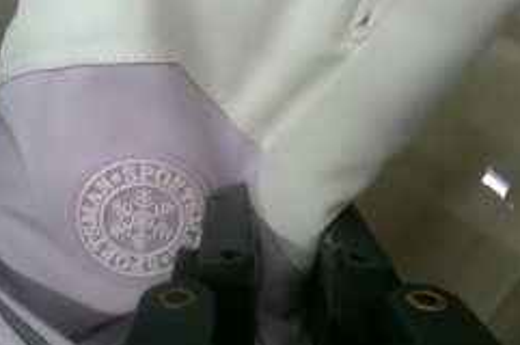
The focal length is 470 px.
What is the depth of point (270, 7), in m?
0.087
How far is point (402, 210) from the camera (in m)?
0.161
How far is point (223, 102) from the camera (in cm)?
9.1
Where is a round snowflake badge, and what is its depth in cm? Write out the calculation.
Location: (139, 212)
Opposite edges: (139, 160), (139, 274)
Apparent size = 274 - 160 = 114 px
Actual size ≈ 2.3 cm
Distance = focal length * actual size / apparent size = 470 * 2.3 / 114 = 9.5 cm
